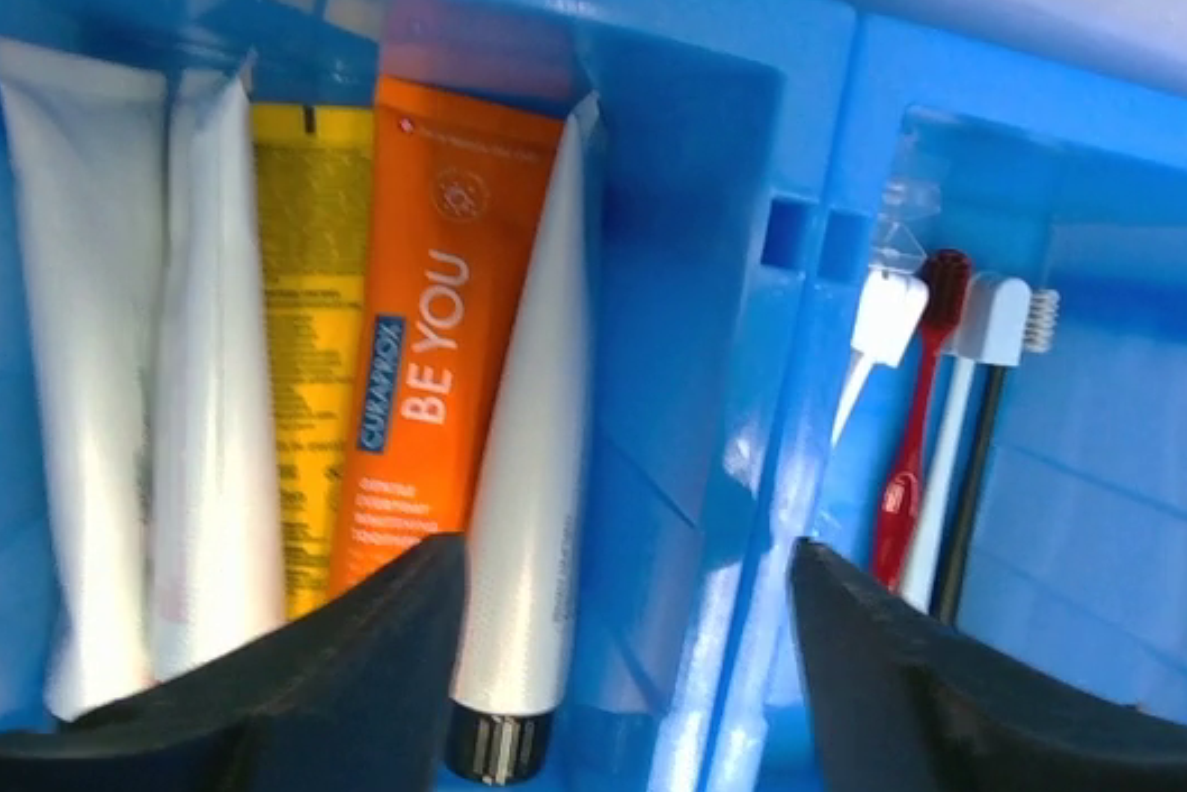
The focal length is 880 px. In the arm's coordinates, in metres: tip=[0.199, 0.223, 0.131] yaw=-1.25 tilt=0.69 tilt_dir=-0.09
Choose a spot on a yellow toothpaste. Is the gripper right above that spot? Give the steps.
Yellow toothpaste: at (310, 149)
Going straight down, the gripper lands at: (555, 477)
Offset right in the image ≈ -0.048 m
Offset up in the image ≈ 0.073 m
Image right, in the arm's axes = (cos(yaw), sin(yaw)) = (cos(-1.25), sin(-1.25)) = (0.315, -0.949)
Image up, in the arm's axes = (-sin(yaw), cos(yaw)) = (0.949, 0.315)
Move = offset right × image right + offset up × image up = -0.048 × (0.315, -0.949) + 0.073 × (0.949, 0.315) = (0.054, 0.069) m
Target = tip + move = (0.199, 0.223) + (0.054, 0.069) = (0.253, 0.292) m
Length of the move = √(0.054² + 0.069²) = 0.088 m
Lined up (within 0.02 m)? 0.088 ≥ 0.02, so no
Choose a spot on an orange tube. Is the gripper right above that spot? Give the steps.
Orange tube: at (461, 164)
Going straight down, the gripper lands at: (555, 477)
Offset right in the image ≈ -0.015 m
Offset up in the image ≈ 0.070 m
Image right, in the arm's axes = (cos(yaw), sin(yaw)) = (cos(-1.25), sin(-1.25)) = (0.315, -0.949)
Image up, in the arm's axes = (-sin(yaw), cos(yaw)) = (0.949, 0.315)
Move = offset right × image right + offset up × image up = -0.015 × (0.315, -0.949) + 0.070 × (0.949, 0.315) = (0.062, 0.036) m
Target = tip + move = (0.199, 0.223) + (0.062, 0.036) = (0.261, 0.259) m
Length of the move = √(0.062² + 0.036²) = 0.072 m
Lined up (within 0.02 m)? 0.072 ≥ 0.02, so no
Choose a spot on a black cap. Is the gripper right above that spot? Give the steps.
Black cap: at (497, 750)
Going straight down, the gripper lands at: (555, 477)
Offset right in the image ≈ -0.016 m
Offset up in the image ≈ -0.065 m
Image right, in the arm's axes = (cos(yaw), sin(yaw)) = (cos(-1.25), sin(-1.25)) = (0.315, -0.949)
Image up, in the arm's axes = (-sin(yaw), cos(yaw)) = (0.949, 0.315)
Move = offset right × image right + offset up × image up = -0.016 × (0.315, -0.949) + (-0.065) × (0.949, 0.315) = (-0.067, -0.005) m
Target = tip + move = (0.199, 0.223) + (-0.067, -0.005) = (0.132, 0.218) m
Length of the move = √((-0.067)² + (-0.005)²) = 0.067 m
Lined up (within 0.02 m)? 0.067 ≥ 0.02, so no
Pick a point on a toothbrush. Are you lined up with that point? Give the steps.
Toothbrush: at (950, 268)
Going straight down, the gripper lands at: (555, 477)
Offset right in the image ≈ 0.131 m
Offset up in the image ≈ 0.044 m
Image right, in the arm's axes = (cos(yaw), sin(yaw)) = (cos(-1.25), sin(-1.25)) = (0.315, -0.949)
Image up, in the arm's axes = (-sin(yaw), cos(yaw)) = (0.949, 0.315)
Move = offset right × image right + offset up × image up = 0.131 × (0.315, -0.949) + 0.044 × (0.949, 0.315) = (0.083, -0.110) m
Target = tip + move = (0.199, 0.223) + (0.083, -0.110) = (0.282, 0.113) m
Length of the move = √(0.083² + (-0.110)²) = 0.138 m
Lined up (within 0.02 m)? 0.138 ≥ 0.02, so no
